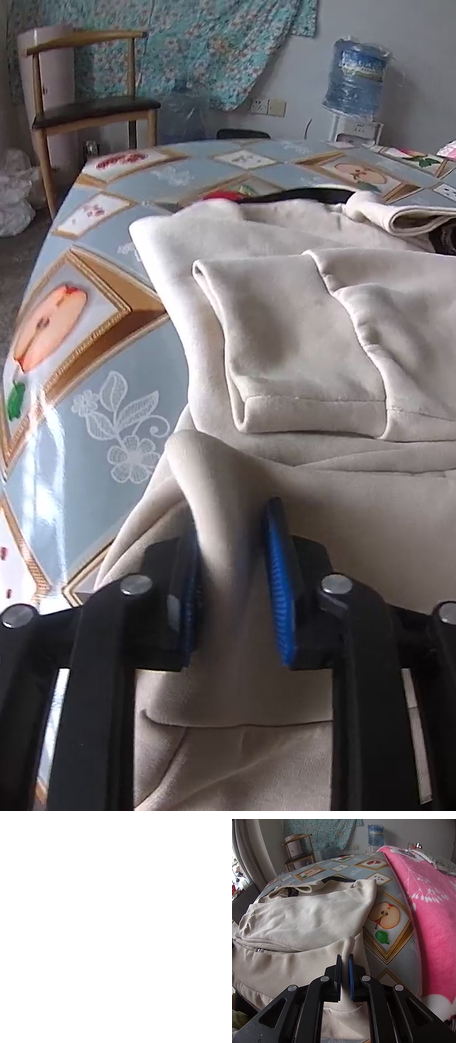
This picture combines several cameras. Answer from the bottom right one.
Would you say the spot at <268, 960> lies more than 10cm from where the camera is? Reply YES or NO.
YES.

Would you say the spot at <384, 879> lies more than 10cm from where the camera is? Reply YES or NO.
YES.

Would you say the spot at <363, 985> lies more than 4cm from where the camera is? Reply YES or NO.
YES.

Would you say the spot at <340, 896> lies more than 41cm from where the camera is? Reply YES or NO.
NO.

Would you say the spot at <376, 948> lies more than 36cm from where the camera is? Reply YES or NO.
NO.

